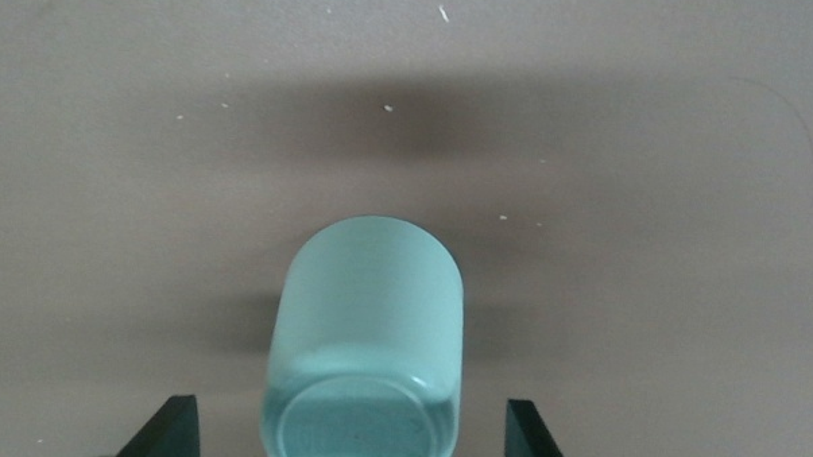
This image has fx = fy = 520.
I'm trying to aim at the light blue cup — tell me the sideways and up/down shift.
right: 0.3 centimeters / up: 1.8 centimeters
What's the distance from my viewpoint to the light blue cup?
13.5 centimeters
